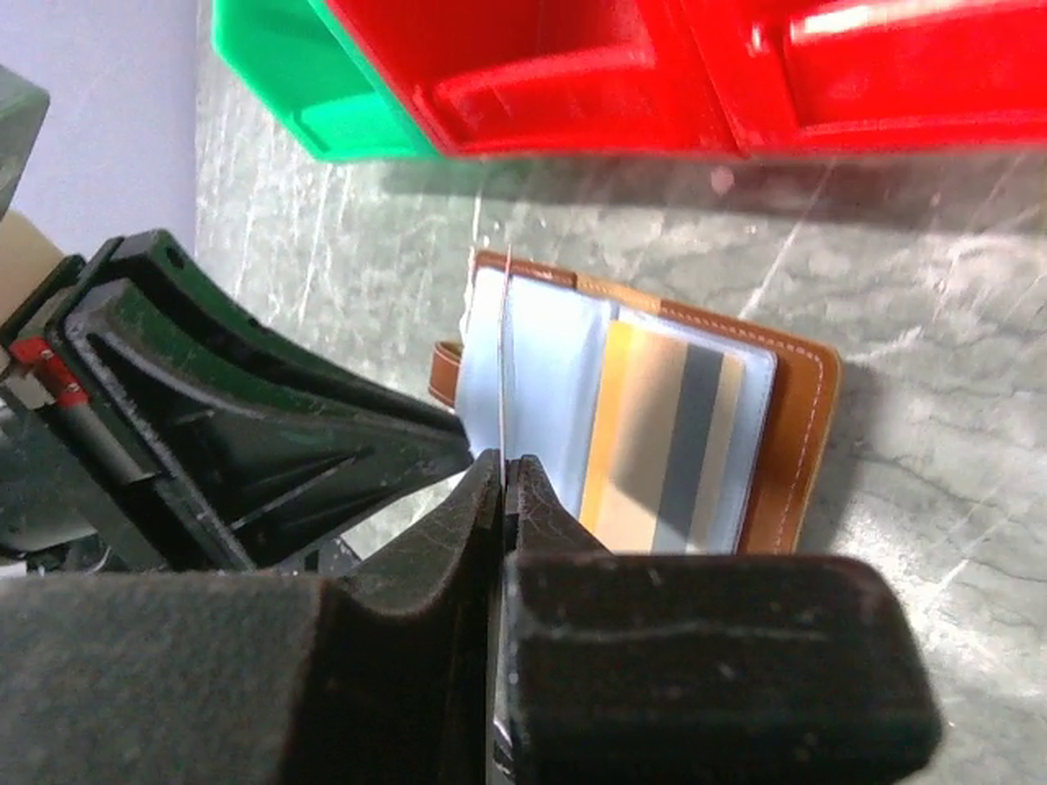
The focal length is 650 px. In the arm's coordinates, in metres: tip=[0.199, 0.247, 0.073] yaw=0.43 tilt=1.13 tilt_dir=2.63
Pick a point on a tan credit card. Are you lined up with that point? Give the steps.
Tan credit card: pixel (666, 404)
Going straight down, the gripper lands at: (669, 440)
Offset right in the image ~ -0.001 m
Offset up in the image ~ 0.010 m
Image right, in the arm's axes = (cos(yaw), sin(yaw)) = (cos(0.43), sin(0.43)) = (0.909, 0.417)
Image up, in the arm's axes = (-sin(yaw), cos(yaw)) = (-0.417, 0.909)
Move = offset right * image right + offset up * image up = -0.001 * (0.909, 0.417) + 0.010 * (-0.417, 0.909) = (-0.005, 0.009) m
New position = tip + move = (0.199, 0.247) + (-0.005, 0.009) = (0.194, 0.256) m
Distance to move = sqrt((-0.005)**2 + 0.009**2) = 0.010 m
Lined up (within 0.02 m)? 0.010 < 0.02, so yes
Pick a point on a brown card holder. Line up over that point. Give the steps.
Brown card holder: pixel (805, 391)
Going straight down, the gripper lands at: (669, 440)
Offset right in the image ~ 0.039 m
Offset up in the image ~ 0.016 m
Image right, in the arm's axes = (cos(yaw), sin(yaw)) = (cos(0.43), sin(0.43)) = (0.909, 0.417)
Image up, in the arm's axes = (-sin(yaw), cos(yaw)) = (-0.417, 0.909)
Move = offset right * image right + offset up * image up = 0.039 * (0.909, 0.417) + 0.016 * (-0.417, 0.909) = (0.029, 0.031) m
New position = tip + move = (0.199, 0.247) + (0.029, 0.031) = (0.228, 0.278) m
Distance to move = sqrt(0.029**2 + 0.031**2) = 0.042 m
Already lined up (within 0.02 m)? 0.042 >= 0.02, so no
